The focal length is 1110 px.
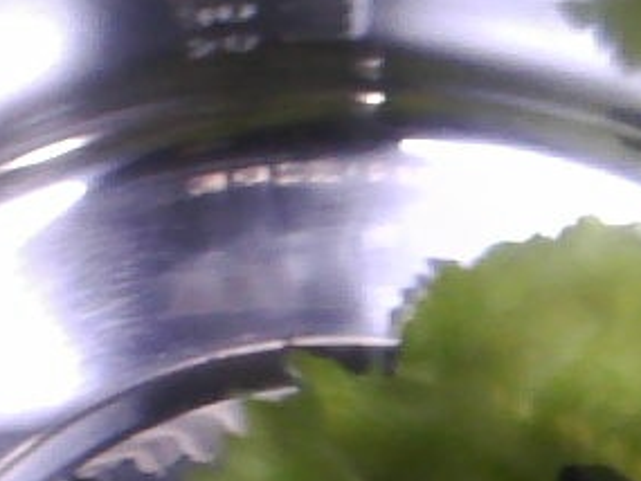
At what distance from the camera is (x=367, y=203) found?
15.0 centimetres

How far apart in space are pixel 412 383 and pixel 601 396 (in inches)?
0.83

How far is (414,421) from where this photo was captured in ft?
0.379

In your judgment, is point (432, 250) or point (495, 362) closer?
point (495, 362)

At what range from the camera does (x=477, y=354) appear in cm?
12.2

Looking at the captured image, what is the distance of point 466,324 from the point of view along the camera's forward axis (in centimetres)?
12.2

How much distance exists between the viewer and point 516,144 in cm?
15.3

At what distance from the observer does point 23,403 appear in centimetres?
14.2

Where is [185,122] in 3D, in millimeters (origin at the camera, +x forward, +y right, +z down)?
(148, -18, -16)

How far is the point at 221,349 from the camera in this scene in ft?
0.477

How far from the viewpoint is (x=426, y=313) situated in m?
0.123

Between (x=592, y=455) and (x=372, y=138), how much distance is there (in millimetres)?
53

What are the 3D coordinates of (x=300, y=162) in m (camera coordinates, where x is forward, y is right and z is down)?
(0.151, -0.003, -0.010)

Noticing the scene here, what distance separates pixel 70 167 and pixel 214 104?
2.1 centimetres

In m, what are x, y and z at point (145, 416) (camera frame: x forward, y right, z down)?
(0.142, -0.023, 0.023)

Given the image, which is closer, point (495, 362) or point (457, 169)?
point (495, 362)

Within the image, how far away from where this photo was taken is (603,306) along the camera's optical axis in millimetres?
121

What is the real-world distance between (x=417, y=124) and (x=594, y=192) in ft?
0.086

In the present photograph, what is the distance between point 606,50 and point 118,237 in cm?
6.8
